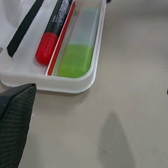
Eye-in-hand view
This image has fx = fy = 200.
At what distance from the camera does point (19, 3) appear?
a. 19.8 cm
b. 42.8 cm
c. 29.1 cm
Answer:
a
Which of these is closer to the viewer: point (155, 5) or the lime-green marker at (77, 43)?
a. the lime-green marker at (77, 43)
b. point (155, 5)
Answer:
a
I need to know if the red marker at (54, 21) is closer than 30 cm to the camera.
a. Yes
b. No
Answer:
a
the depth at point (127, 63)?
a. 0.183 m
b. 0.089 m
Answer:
a
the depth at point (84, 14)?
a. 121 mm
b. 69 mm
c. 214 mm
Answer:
c
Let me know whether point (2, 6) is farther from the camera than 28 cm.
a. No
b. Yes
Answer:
a
